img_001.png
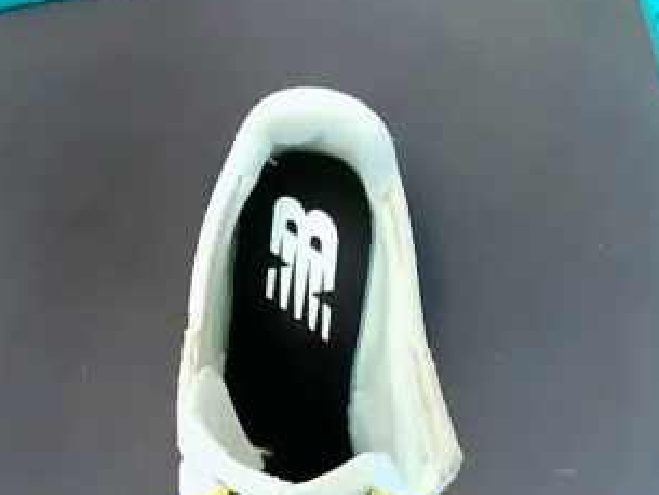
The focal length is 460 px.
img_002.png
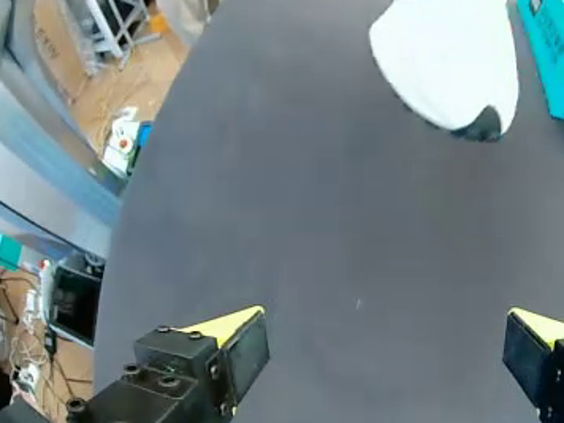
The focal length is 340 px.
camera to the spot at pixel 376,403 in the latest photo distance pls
Approx. 31.4 centimetres.
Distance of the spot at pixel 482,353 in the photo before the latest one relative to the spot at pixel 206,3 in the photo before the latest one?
Approx. 26.7 centimetres.
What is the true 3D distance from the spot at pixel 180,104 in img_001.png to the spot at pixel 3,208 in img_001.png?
Approx. 12.3 centimetres.
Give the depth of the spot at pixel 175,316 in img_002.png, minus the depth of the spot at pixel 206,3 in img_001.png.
14.1 centimetres.
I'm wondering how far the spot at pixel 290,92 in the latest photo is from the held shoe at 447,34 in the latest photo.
Approx. 32.2 centimetres.
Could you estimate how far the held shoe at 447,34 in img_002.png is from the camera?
Approx. 17.9 centimetres.
